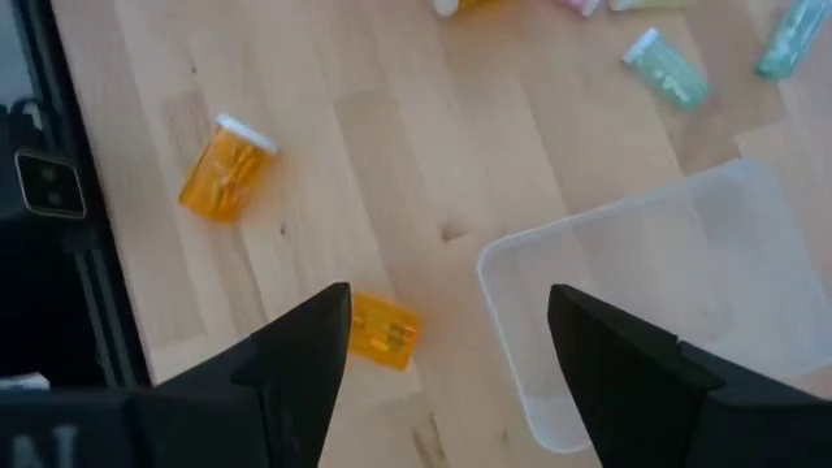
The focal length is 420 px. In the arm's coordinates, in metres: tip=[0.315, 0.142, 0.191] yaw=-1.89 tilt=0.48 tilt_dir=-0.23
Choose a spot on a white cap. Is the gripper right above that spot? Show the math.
White cap: at (651, 34)
Going straight down, the gripper lands at: (442, 291)
Error right in the picture ≈ 0.151 m
Error up in the picture ≈ 0.183 m
Picture right, in the arm's axes = (cos(yaw), sin(yaw)) = (cos(-1.89), sin(-1.89)) = (-0.314, -0.949)
Picture up, in the arm's axes = (-sin(yaw), cos(yaw)) = (0.949, -0.314)
Move = error right × picture right + error up × picture up = 0.151 × (-0.314, -0.949) + 0.183 × (0.949, -0.314) = (0.126, -0.201) m
Goal = tip + move = (0.315, 0.142) + (0.126, -0.201) = (0.441, -0.059) m
Length of the move = √(0.126² + (-0.201)²) = 0.237 m
Lined up (within 0.02 m)? 0.237 ≥ 0.02, so no
